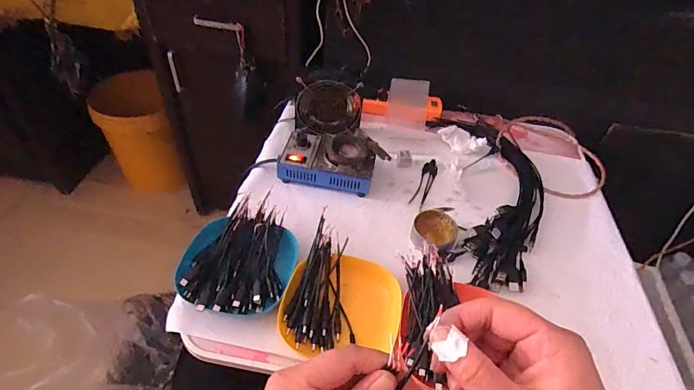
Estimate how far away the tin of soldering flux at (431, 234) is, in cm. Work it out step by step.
Endpoints: (412, 223), (457, 237)
Physical span ≈ 7.0 cm
Span in pixels = sqrt((457 - 412)^2 + (237 - 223)^2) = 47 px
Focal length ≈ 400 px
Depth = focal length * physical span / span in pixels = 400 * 7.0 / 47 = 59.6 cm
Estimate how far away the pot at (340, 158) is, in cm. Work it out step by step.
Endpoints: (287, 141), (389, 160)
Physical span ≈ 17.3 cm
Span in pixels = sqrt((389 - 287)^2 + (160 - 141)^2) = 104 px
Depth = focal length * physical span / span in pixels = 400 * 17.3 / 104 = 66.5 cm
